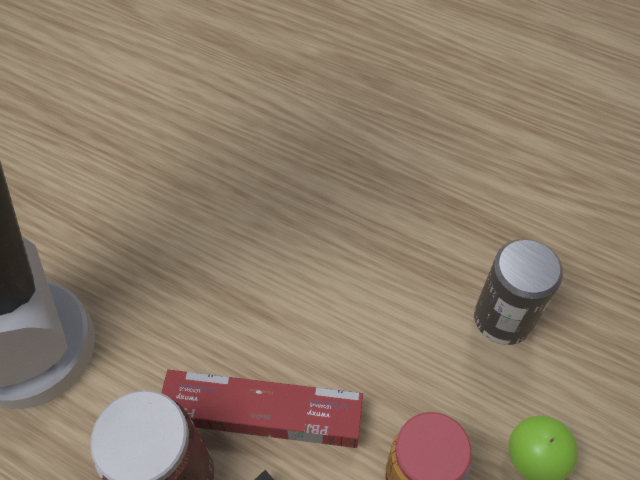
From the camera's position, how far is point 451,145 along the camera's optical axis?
3.003ft

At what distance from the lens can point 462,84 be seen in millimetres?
970

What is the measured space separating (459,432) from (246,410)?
212 mm

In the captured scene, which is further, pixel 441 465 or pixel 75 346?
pixel 75 346

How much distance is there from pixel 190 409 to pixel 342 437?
0.503 ft

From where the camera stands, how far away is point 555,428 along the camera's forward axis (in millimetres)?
666

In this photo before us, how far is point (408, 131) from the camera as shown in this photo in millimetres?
928

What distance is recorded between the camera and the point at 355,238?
2.768 feet

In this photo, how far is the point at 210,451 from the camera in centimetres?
71.5

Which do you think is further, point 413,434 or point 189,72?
point 189,72

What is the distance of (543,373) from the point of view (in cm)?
75.4

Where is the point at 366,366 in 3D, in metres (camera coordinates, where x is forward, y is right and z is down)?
(0.760, 0.050, 0.136)

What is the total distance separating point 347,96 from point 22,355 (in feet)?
1.736

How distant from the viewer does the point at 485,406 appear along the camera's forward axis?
0.736 m

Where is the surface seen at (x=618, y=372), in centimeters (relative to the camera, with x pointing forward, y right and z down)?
(75.3, 31.9, 14.1)

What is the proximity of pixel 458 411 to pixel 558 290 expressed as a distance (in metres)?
0.190

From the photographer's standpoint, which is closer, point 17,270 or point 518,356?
point 17,270

